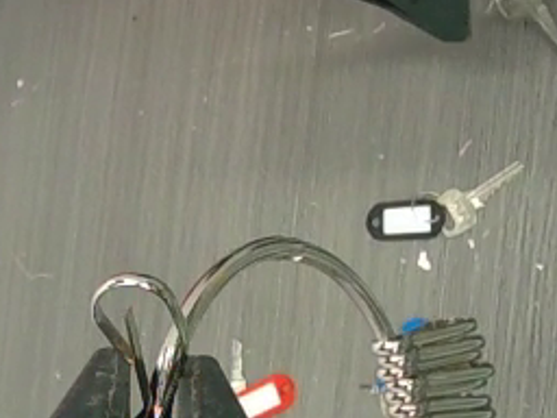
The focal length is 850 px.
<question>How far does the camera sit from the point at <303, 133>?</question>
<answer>The depth is 54.5 cm.</answer>
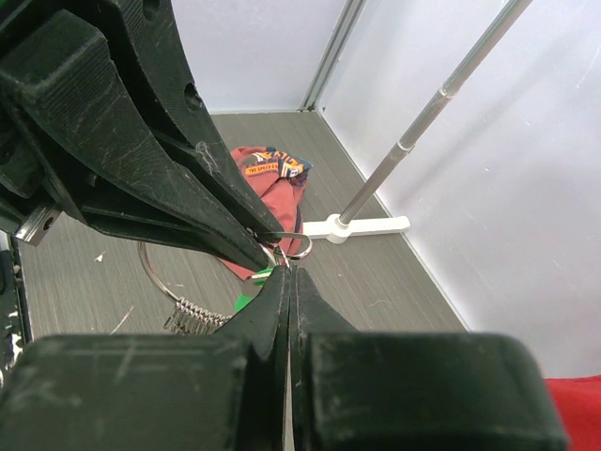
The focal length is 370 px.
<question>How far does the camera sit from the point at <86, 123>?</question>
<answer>The depth is 8.4 cm.</answer>
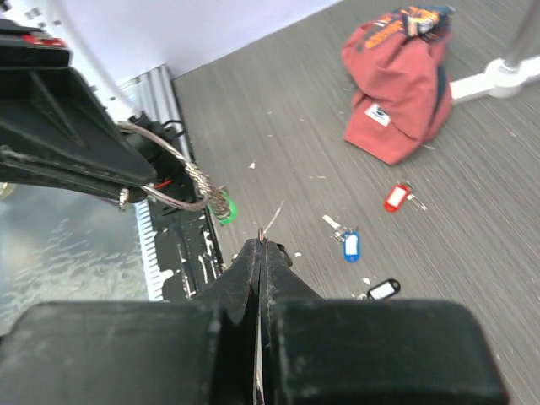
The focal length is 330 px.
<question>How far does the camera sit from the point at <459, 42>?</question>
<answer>The depth is 60.1 cm.</answer>
